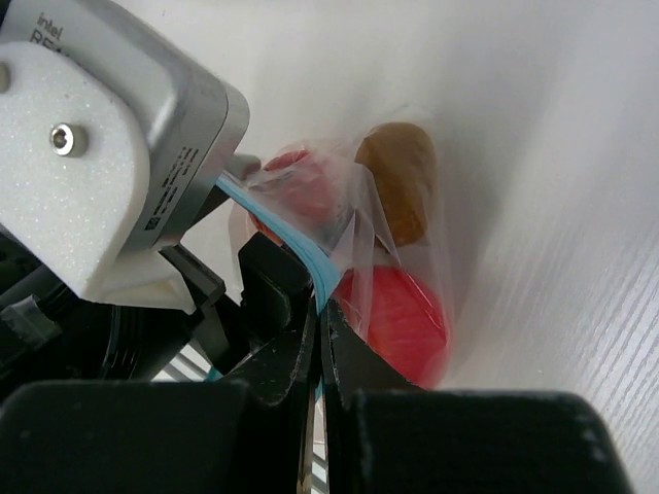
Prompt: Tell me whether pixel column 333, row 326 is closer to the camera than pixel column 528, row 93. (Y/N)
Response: Y.

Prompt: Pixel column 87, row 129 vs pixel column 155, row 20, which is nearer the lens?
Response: Pixel column 87, row 129.

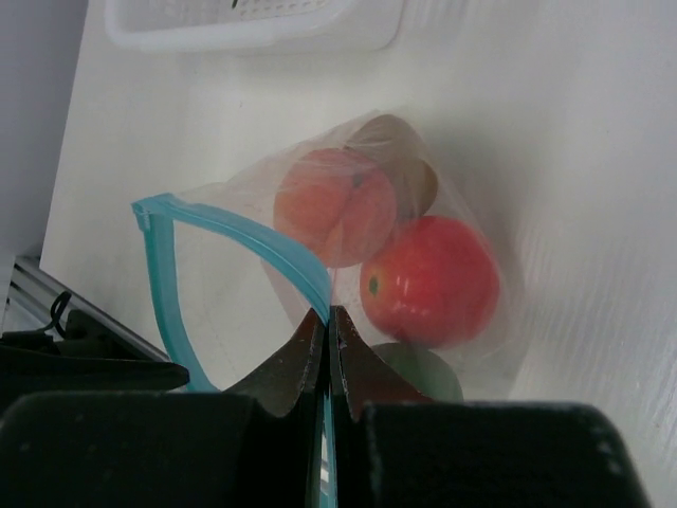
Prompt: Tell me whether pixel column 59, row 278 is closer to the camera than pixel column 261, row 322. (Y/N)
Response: N.

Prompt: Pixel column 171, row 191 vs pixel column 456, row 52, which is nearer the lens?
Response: Pixel column 456, row 52.

